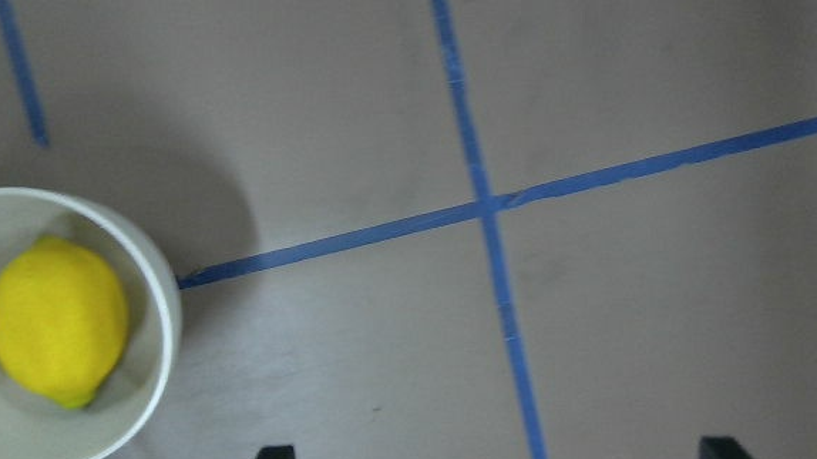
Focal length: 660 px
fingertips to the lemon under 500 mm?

Yes

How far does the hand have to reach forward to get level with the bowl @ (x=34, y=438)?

About 197 mm

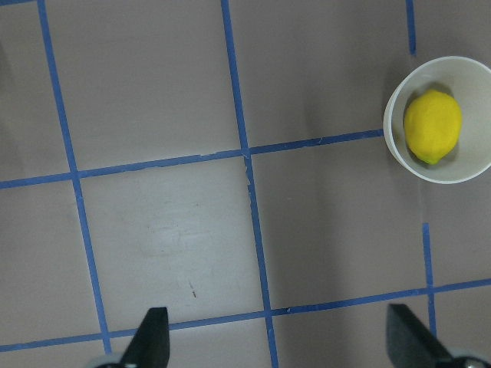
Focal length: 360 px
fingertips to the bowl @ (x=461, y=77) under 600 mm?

Yes

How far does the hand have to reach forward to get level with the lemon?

About 293 mm

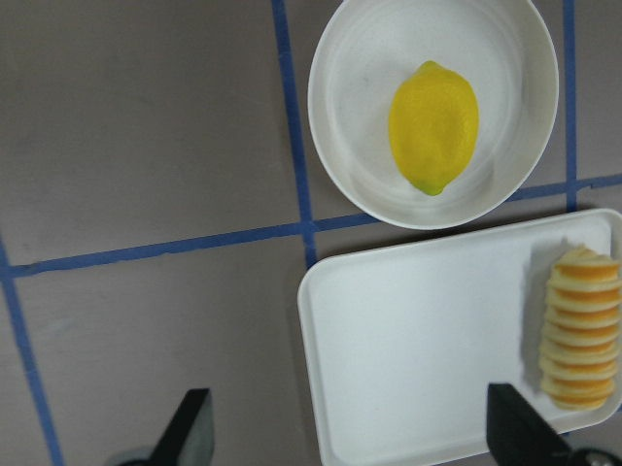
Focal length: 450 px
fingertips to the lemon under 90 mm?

No

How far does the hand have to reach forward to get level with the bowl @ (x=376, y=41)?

About 205 mm

